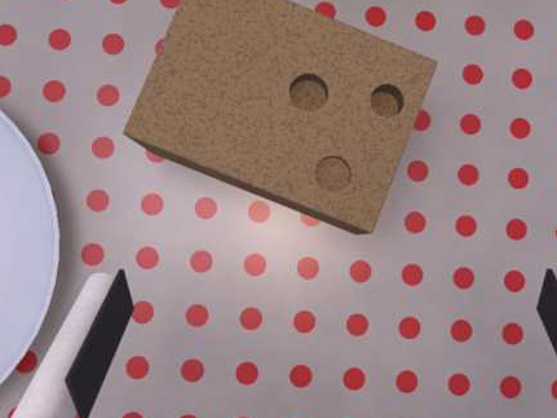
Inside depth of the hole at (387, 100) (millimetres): 10
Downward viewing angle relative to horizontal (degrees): 87
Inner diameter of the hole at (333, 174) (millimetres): 12
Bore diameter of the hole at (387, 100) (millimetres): 12
